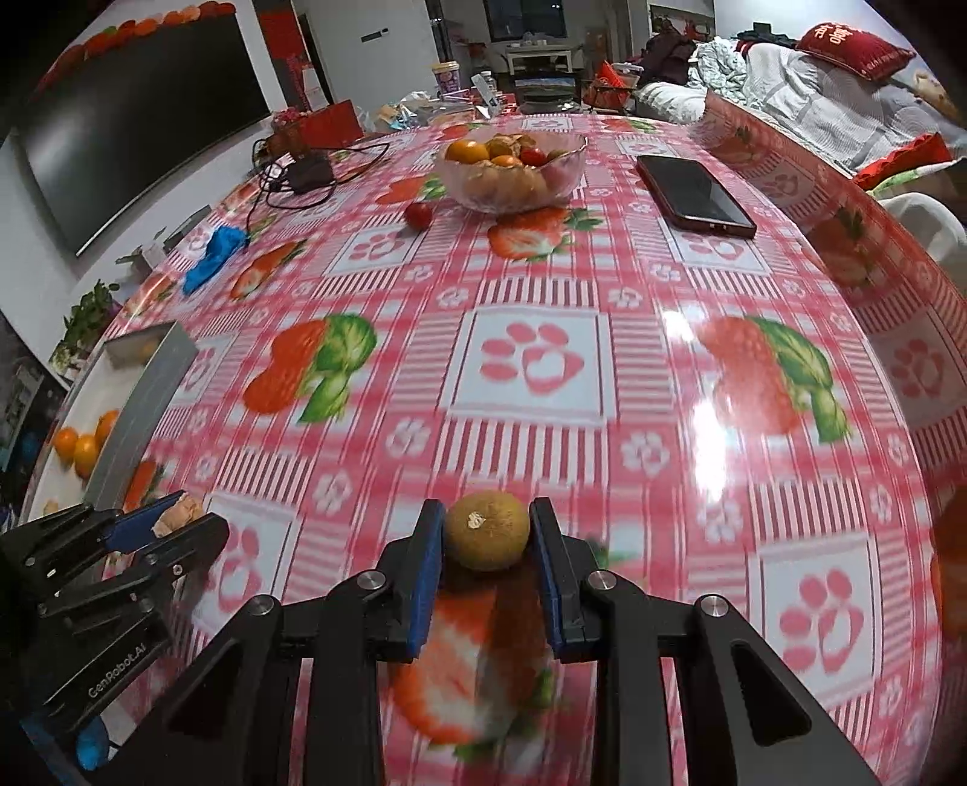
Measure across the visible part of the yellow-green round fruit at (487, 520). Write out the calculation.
Actual span ≈ 2.4 cm
Edges: (487, 491), (487, 571)
Span in the image = 571 - 491 = 80 px
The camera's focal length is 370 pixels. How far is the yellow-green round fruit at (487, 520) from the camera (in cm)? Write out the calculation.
Depth = focal length * actual span / span in the image = 370 * 2.4 / 80 = 11.1 cm
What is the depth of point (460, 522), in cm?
10.7
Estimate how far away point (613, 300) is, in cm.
18.4
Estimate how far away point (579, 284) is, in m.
0.194
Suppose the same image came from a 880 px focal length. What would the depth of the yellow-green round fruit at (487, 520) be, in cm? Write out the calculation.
Depth = focal length * actual span / span in the image = 880 * 2.4 / 80 = 26.4 cm
